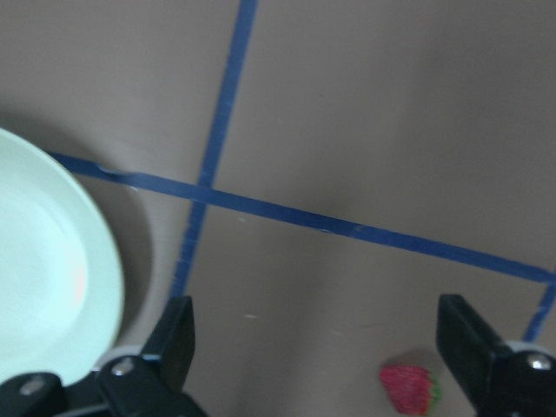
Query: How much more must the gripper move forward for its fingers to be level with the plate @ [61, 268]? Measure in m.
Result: 0.086
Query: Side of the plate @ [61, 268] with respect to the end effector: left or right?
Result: left
